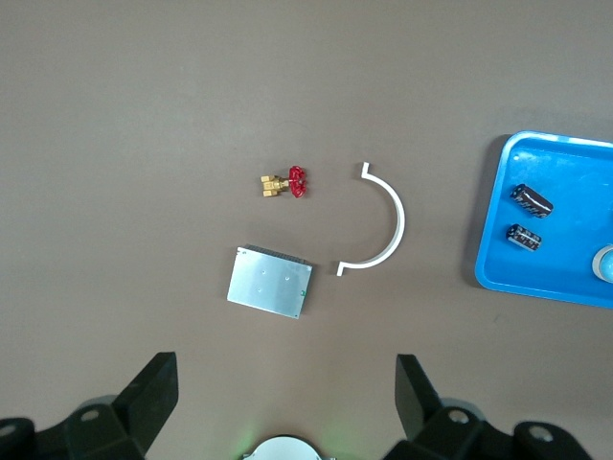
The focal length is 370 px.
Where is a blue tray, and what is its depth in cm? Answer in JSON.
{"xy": [569, 170], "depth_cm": 61.1}
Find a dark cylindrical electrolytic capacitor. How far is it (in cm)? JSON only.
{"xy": [533, 201], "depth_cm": 59.0}
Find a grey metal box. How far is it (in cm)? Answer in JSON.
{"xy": [269, 282], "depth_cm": 63.7}
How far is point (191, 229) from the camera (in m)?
0.667
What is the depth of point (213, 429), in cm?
73.5
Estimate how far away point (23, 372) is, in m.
0.736
